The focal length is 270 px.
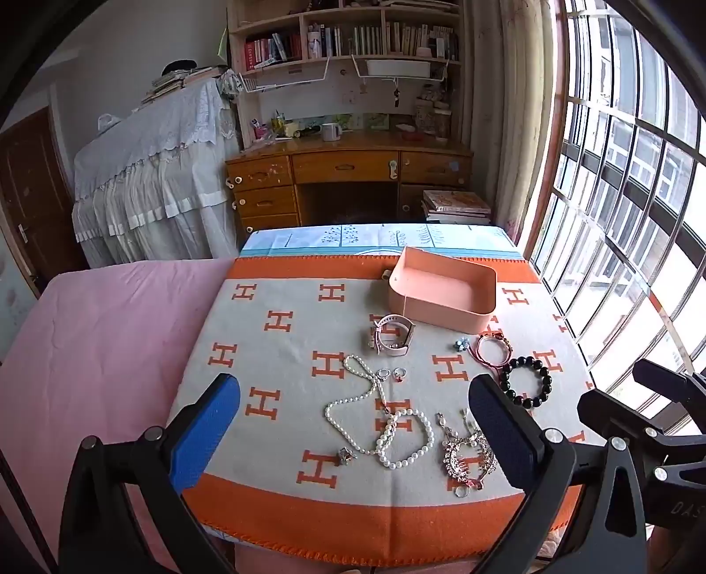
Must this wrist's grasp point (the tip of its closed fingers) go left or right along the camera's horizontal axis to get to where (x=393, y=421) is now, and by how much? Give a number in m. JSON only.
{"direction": "right", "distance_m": 0.052}

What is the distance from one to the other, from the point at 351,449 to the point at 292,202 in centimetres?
122.2

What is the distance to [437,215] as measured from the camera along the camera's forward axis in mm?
975

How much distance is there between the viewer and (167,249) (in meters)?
1.343

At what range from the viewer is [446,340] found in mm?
393

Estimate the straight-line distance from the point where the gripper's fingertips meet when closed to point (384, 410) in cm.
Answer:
22.2

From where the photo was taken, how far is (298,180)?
3.911 ft

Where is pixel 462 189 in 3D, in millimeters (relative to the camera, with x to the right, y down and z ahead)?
(530, -524, 1142)

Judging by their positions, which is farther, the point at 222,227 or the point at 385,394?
the point at 222,227

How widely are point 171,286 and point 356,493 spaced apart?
31.35 inches

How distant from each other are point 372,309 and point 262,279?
233 millimetres

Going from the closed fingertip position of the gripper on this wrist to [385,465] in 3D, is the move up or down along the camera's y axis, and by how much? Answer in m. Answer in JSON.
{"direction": "down", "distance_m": 0.155}

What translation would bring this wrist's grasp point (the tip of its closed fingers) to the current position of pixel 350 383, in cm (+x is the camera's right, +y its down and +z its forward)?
(-0.1, 7.8, 22.4)

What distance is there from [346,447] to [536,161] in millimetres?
871

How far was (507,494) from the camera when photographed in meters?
0.219

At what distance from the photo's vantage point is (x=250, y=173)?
1.158m

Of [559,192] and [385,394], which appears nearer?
[385,394]

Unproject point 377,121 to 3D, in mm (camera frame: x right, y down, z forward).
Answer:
(159, -1088, 1399)

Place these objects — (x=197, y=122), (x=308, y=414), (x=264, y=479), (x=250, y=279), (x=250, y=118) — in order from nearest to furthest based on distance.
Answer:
(x=264, y=479), (x=308, y=414), (x=250, y=279), (x=197, y=122), (x=250, y=118)

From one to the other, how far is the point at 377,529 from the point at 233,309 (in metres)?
0.423

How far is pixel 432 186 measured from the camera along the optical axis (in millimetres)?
1155

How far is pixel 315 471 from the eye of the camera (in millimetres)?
269

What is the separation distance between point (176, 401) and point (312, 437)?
22.3cm

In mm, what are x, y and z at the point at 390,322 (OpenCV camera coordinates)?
(62, 37, 426)

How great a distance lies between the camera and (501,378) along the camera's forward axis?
0.328 m

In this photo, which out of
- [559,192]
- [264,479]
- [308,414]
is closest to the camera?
[264,479]
